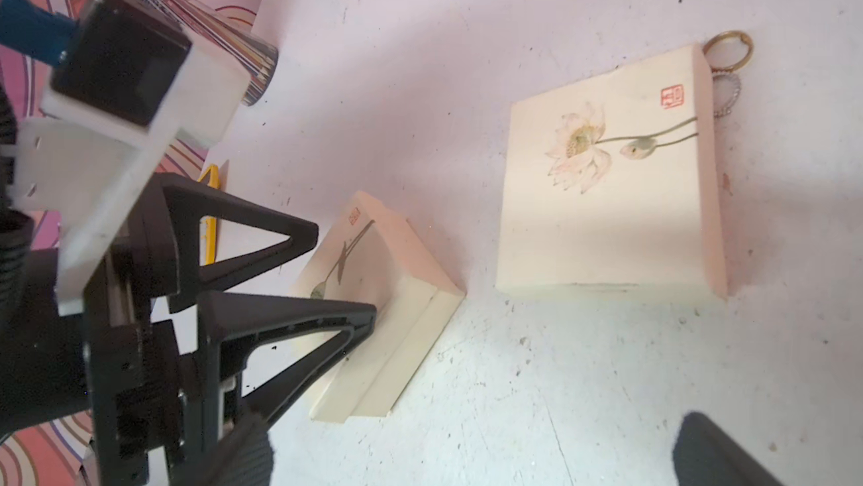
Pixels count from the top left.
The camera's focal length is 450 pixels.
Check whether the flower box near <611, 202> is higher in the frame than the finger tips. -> Yes.
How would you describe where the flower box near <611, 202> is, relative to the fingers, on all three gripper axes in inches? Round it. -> 2 in right / 0 in up / 4 in forward.
